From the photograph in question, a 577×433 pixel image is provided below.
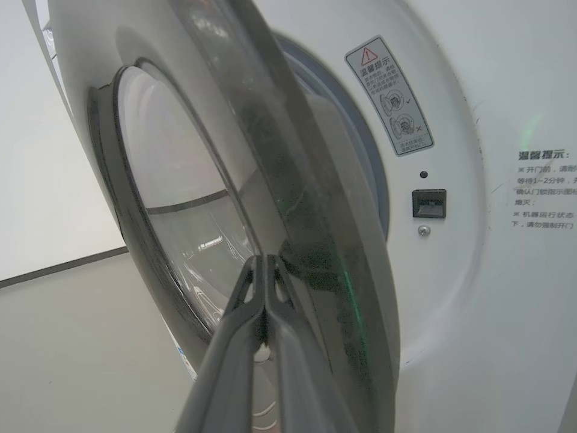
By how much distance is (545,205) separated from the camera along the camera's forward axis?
0.548 feet

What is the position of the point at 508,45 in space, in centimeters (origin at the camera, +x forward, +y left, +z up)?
(14.9, -10.5, 8.2)

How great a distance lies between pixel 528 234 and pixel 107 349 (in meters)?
0.966

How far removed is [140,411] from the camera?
0.610m

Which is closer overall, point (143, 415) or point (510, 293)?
point (510, 293)

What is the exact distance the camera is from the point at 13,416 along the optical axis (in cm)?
62.5

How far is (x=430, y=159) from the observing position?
7.93 inches

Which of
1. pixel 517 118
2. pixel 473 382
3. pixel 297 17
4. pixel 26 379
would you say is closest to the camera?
pixel 517 118

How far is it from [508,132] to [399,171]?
0.066 metres

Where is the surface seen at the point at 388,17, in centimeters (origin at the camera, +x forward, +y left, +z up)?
(17.7, -5.8, 11.6)

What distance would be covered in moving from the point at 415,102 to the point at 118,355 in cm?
91.1

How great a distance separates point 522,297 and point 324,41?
0.679 feet

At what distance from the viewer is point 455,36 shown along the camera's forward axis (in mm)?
160

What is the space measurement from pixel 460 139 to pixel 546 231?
0.067 metres

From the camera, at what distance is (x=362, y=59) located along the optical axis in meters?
0.196

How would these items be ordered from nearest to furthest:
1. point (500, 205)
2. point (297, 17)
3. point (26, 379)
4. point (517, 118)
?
point (517, 118), point (500, 205), point (297, 17), point (26, 379)

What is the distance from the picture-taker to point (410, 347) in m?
0.272

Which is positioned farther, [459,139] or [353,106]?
[353,106]

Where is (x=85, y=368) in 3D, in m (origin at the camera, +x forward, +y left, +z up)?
(0.733, 0.546, -0.414)

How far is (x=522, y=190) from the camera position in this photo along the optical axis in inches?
6.69

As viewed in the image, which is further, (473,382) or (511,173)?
(473,382)

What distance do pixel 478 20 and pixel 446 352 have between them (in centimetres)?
22.5

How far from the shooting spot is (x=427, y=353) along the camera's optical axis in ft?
0.849
